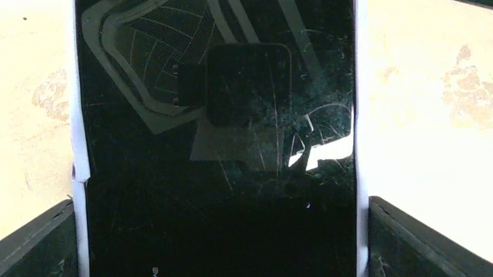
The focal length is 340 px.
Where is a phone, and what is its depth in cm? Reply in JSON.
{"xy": [220, 194], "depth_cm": 8.7}
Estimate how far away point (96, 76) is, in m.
0.09
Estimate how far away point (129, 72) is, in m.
0.09
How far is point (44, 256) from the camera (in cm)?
6.4
